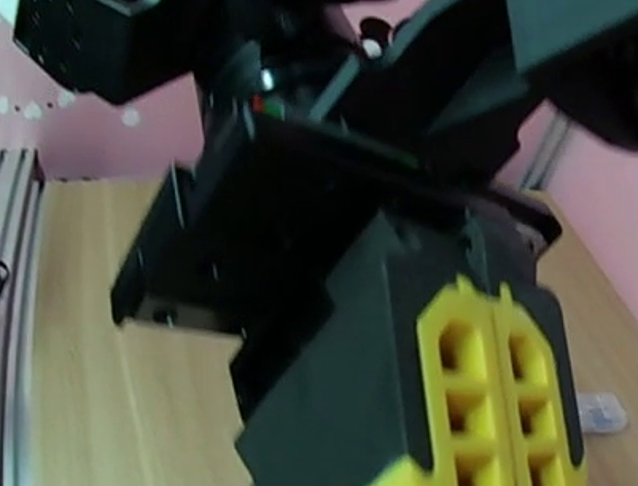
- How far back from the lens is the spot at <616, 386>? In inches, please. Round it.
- 27 inches or so.
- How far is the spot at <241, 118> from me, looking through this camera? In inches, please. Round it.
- It's 5 inches away.
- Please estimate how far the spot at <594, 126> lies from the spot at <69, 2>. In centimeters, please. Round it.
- Roughly 17 centimeters.
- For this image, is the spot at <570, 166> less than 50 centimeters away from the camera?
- no
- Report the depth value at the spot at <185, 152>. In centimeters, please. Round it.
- 85 centimeters or so.
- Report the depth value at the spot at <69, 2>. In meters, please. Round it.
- Depth: 0.20 meters.
